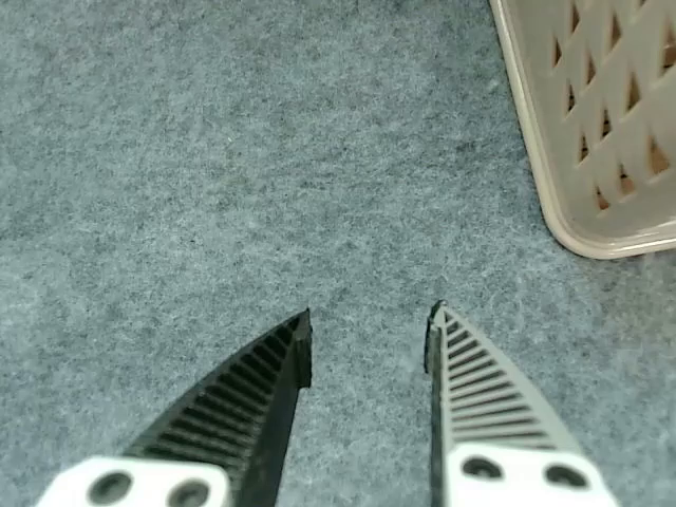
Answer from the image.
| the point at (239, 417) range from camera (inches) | 4 |
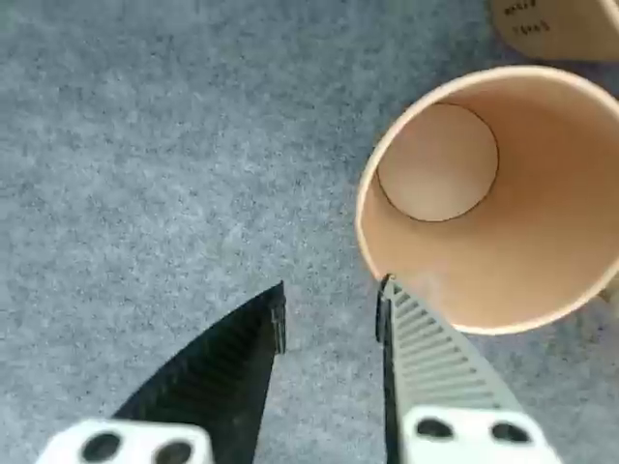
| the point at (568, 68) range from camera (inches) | 7 |
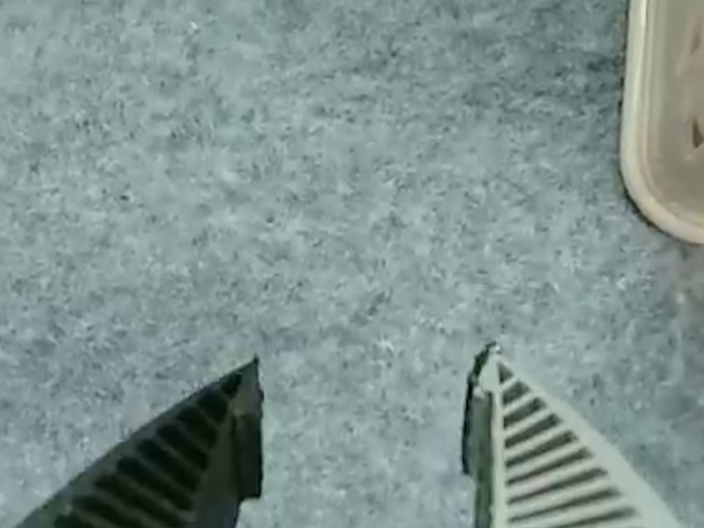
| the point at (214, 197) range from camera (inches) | 7 |
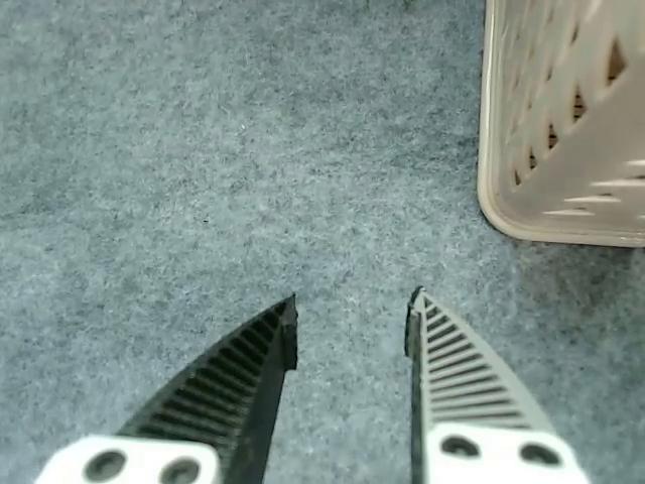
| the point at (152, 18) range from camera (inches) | 8 |
